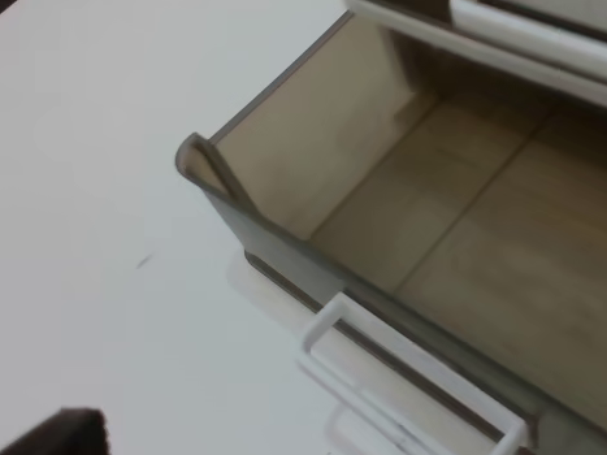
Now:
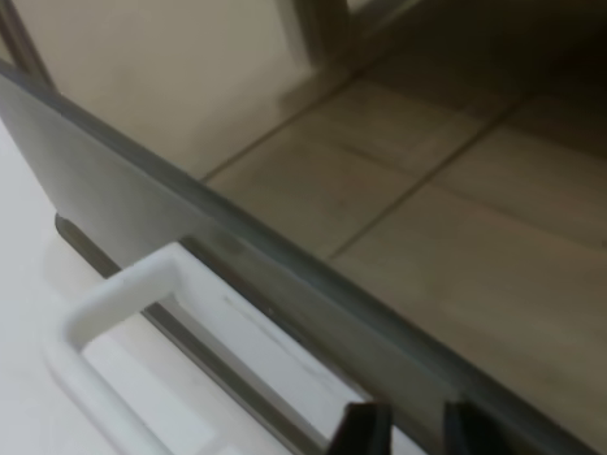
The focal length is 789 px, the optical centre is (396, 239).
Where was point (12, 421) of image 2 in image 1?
[240, 311]
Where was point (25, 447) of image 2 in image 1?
[249, 325]
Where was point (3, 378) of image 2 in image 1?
[231, 289]
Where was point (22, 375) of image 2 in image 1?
[241, 286]
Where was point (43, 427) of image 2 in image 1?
[257, 314]
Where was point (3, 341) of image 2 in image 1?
[226, 268]
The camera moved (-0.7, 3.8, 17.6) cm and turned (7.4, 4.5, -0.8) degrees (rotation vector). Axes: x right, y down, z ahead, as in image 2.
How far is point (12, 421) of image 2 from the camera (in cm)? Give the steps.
Same point in image 1: (240, 311)
Lens distortion: small
With the camera's turn undone = (240, 311) rotated by (-7.4, -4.5, 0.8) degrees = (169, 415)
Shift in x = 169 - 12 = 157 px
Pixels from centre = 169 - 396 = -227 px
Depth = (focal length * move right - pixels from centre * move ahead) / shift = (789 * (-0.7) - (-227) * 17.6) / 157 = (-552.3 - (-3995.2)) / 157 = 3442.9 / 157 = 21.9 cm
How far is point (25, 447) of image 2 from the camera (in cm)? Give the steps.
Same point in image 1: (249, 325)
Lens distortion: small
With the camera's turn undone = (249, 325) rotated by (-7.4, -4.5, 0.8) degrees = (178, 430)
Shift in x = 178 - 25 = 153 px
Pixels from centre = 178 - 396 = -218 px
Depth = (focal length * move right - pixels from centre * move ahead) / shift = (789 * (-0.7) - (-218) * 17.6) / 153 = (-552.3 - (-3836.8)) / 153 = 3284.5 / 153 = 21.5 cm
